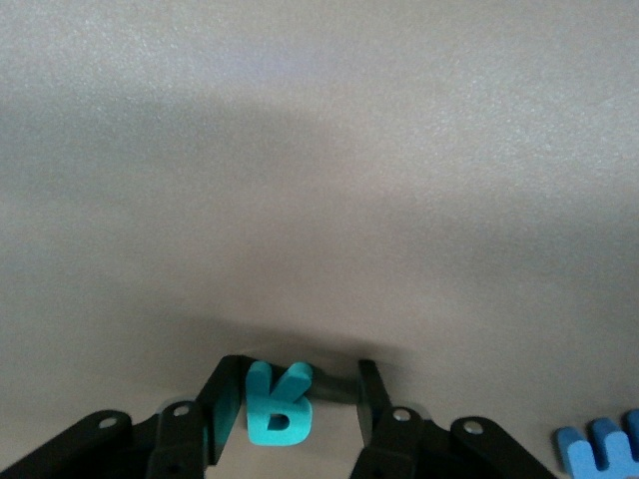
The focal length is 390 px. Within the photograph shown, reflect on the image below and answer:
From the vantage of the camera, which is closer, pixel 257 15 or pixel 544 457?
pixel 257 15

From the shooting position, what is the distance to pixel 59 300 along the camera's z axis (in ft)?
0.488

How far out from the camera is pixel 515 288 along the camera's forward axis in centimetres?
14.3

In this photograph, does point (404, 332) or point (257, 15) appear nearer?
point (257, 15)

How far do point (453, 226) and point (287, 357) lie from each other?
8.1 centimetres

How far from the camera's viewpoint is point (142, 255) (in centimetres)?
14.3

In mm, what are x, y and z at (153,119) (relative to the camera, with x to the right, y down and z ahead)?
(-58, -42, 131)

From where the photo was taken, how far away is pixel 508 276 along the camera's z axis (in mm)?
142

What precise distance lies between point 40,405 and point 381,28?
0.197m

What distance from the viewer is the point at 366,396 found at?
0.129 m

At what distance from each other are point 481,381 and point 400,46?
12.8 cm

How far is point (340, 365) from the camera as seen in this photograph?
153mm

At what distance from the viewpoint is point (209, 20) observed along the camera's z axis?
0.123 meters

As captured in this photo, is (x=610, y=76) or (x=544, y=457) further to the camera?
(x=544, y=457)

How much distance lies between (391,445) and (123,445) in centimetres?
7.2

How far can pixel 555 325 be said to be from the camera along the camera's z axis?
14.7 cm

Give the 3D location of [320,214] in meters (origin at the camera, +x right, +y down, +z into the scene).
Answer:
(-0.001, -0.011, 0.138)

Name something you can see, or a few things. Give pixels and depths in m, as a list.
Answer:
- teal letter [277,403]: 0.147 m
